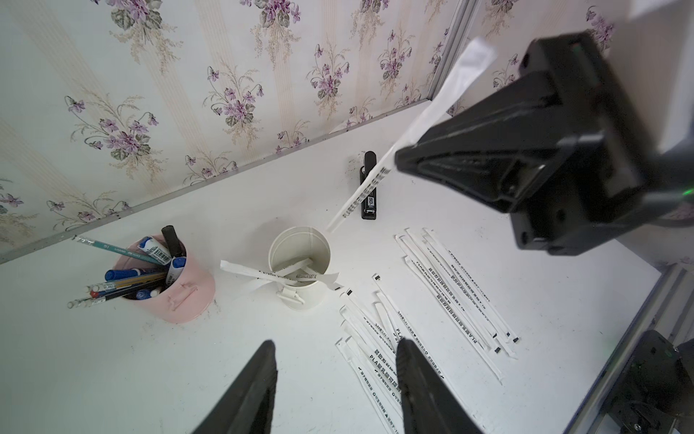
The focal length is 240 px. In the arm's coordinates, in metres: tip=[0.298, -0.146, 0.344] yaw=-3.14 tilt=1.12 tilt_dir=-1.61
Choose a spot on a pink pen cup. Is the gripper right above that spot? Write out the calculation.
Pink pen cup: pixel (179, 305)
Going straight down, the gripper lands at: (322, 395)
Error right in the image ≈ -0.212 m
Error up in the image ≈ 0.096 m
Image right, in the arm's axes = (cos(yaw), sin(yaw)) = (cos(-3.14), sin(-3.14)) = (-1.000, -0.002)
Image up, in the arm's axes = (-sin(yaw), cos(yaw)) = (0.002, -1.000)
Move = error right × image right + error up × image up = -0.212 × (-1.000, -0.002) + 0.096 × (0.002, -1.000) = (0.212, -0.096) m
Goal = tip + move = (0.298, -0.146) + (0.212, -0.096) = (0.510, -0.242) m
Length of the move = √(0.212² + (-0.096)²) = 0.233 m
Lined up (within 0.02 m)? 0.233 ≥ 0.02, so no
